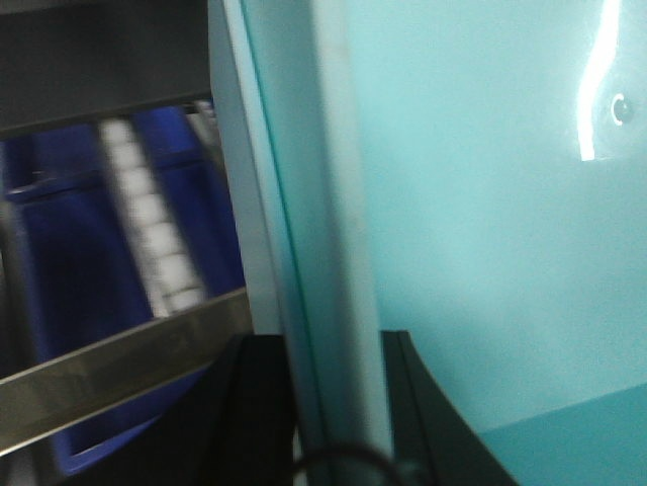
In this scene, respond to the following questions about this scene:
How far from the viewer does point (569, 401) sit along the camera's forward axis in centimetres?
19.7

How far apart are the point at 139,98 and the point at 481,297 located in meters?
0.427

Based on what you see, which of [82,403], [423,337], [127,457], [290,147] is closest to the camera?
[127,457]

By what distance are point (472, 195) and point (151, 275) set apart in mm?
318

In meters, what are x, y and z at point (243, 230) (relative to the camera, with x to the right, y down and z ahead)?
(-0.024, 0.003, 0.176)

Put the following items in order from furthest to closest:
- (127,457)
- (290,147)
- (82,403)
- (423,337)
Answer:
(82,403) > (423,337) > (290,147) > (127,457)

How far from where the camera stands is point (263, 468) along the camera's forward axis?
0.068 m

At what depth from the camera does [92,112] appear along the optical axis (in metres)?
0.488

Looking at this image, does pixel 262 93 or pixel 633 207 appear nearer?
pixel 262 93

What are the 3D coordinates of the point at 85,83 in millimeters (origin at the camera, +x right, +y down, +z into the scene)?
(-227, -137, 504)

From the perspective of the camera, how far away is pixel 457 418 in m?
0.075

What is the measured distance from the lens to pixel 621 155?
207mm

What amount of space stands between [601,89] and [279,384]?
0.185m

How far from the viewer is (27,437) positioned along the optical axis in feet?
1.078

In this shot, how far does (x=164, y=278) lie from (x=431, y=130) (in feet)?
1.018

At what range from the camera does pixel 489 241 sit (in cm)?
18.1

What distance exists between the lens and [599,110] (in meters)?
0.202

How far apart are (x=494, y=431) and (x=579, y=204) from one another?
94 millimetres

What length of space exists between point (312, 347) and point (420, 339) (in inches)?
3.79

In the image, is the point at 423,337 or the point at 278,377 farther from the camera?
the point at 423,337

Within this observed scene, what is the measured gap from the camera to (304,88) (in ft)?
0.268

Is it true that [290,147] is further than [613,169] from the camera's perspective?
No

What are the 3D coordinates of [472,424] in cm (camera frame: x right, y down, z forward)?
(5.8, 7.3, 18.1)
